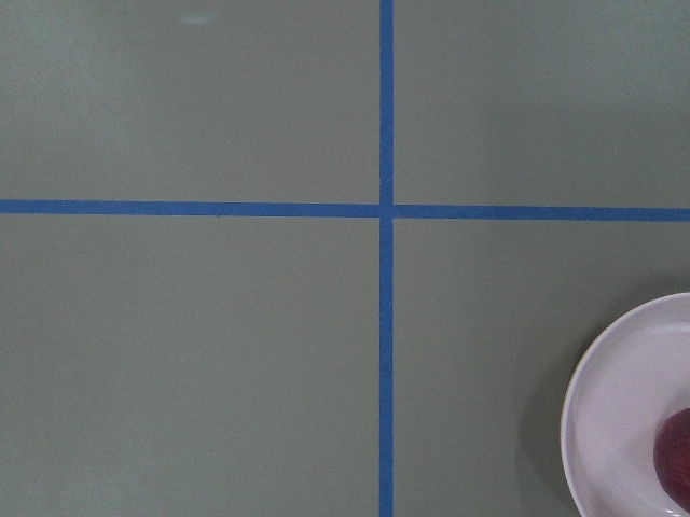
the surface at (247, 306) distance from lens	36.7 centimetres
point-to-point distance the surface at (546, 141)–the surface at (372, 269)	16.4 centimetres
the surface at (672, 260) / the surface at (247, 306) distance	32.0 centimetres
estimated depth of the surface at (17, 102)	37.2 centimetres
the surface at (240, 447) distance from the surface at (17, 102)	30.5 centimetres
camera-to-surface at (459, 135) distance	37.8 centimetres
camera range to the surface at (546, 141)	37.9 centimetres
